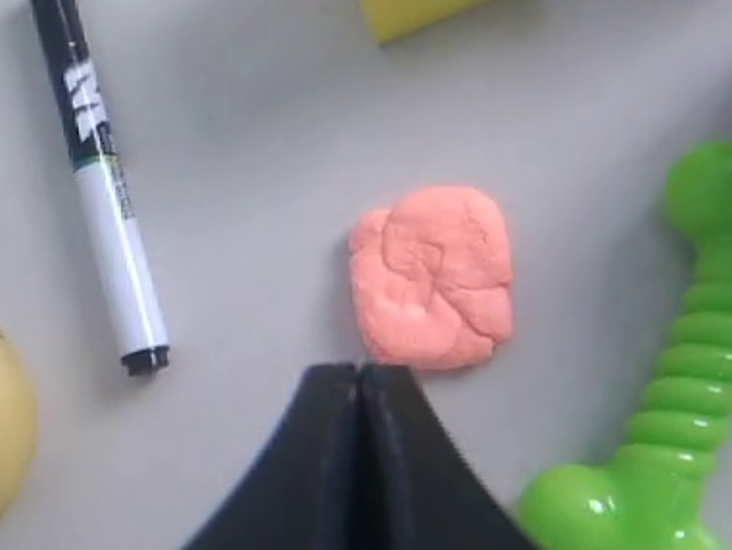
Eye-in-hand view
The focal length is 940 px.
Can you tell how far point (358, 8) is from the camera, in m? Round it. Close to 0.32 m.
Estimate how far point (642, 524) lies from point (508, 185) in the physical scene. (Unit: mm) Roughly 106 mm in a straight line.
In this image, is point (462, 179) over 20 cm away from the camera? Yes.
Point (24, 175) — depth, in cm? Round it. Maybe 32 cm.
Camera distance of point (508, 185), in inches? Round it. I'd estimate 12 in.
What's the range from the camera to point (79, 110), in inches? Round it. It's 12 in away.
